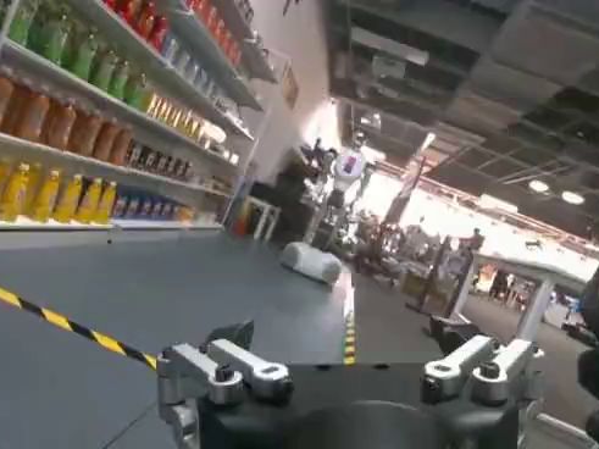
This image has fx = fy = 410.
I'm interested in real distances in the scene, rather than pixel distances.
**How distant is pixel (34,189) from pixel (275,303)? A rough figure will do. Spell it out.**
One hundred thirty-seven centimetres.

**Tell me the distance from the camera to pixel (43,387). A rough figure will do. Spell it out.**
Ninety-three centimetres.

**How long would a straight line from pixel (347,348) to pixel (232,275) be? A rough figure will do. Spell it out.**
One hundred eleven centimetres.

**What's the depth to pixel (275,303)? A rough figure will do. Spell it out.**
Two hundred fifty-one centimetres.

**What distance is pixel (347,348) from the camera at? A rough figure will do. Spell it out.**
Two hundred eight centimetres.

